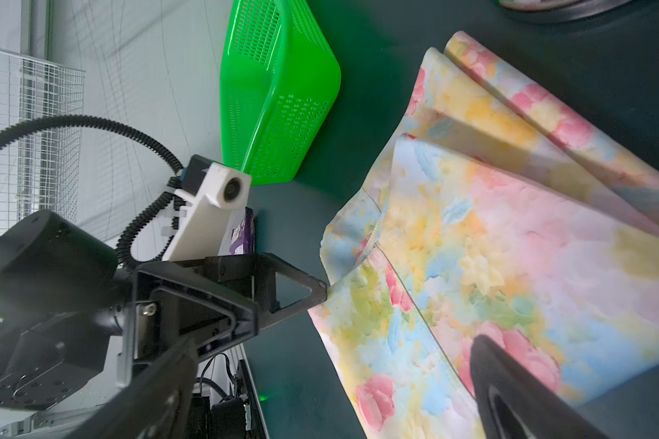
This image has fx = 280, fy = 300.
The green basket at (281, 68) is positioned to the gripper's left.
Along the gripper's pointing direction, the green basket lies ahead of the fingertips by 249 millimetres.
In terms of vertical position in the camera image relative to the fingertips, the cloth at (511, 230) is further up.
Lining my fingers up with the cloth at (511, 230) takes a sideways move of 103 millimetres to the right.
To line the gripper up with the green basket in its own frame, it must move 74 millimetres up.
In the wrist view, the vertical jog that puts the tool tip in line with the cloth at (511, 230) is 6 millimetres up.
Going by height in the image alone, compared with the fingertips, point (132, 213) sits higher.
